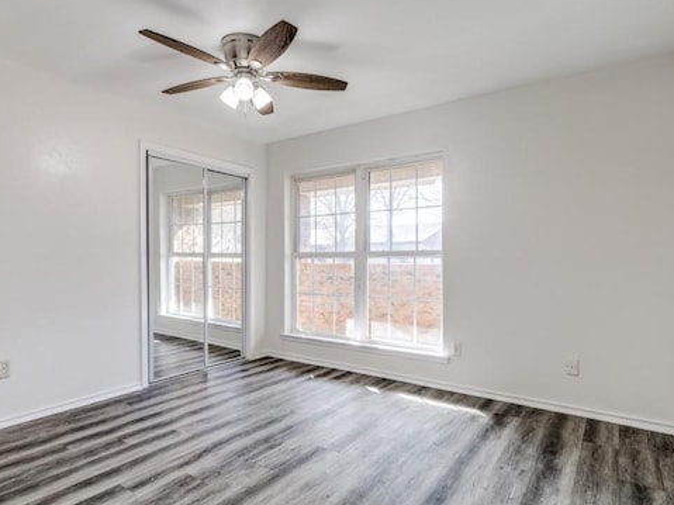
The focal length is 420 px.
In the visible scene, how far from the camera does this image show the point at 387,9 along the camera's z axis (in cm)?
228

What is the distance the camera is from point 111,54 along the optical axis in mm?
2723

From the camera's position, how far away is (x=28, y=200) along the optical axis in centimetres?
293

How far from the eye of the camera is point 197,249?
428 centimetres

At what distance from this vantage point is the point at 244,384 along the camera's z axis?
3776 mm

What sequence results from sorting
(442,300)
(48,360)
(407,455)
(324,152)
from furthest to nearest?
(324,152)
(442,300)
(48,360)
(407,455)

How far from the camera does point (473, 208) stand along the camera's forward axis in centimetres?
359

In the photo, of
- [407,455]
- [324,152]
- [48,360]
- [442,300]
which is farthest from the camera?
[324,152]

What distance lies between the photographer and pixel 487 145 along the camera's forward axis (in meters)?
3.52

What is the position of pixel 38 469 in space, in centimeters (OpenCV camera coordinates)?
(-165, 120, 224)

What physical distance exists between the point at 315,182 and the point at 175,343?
2.27 meters

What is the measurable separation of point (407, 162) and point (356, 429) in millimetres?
2459

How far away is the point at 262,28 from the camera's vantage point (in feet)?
8.04

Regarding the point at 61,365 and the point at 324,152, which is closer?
the point at 61,365

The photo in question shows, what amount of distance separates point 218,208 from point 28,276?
1.99 meters

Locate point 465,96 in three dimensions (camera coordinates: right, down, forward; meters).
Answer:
(1.08, -1.32, 3.56)

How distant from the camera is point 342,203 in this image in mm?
4490

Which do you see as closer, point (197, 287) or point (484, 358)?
point (484, 358)

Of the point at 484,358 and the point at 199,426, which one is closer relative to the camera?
the point at 199,426

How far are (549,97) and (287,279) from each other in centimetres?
306

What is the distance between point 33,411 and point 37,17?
8.49 feet

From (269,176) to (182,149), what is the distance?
1176 mm

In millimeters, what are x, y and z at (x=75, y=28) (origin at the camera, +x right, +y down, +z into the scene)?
(-1545, -1317, 2425)
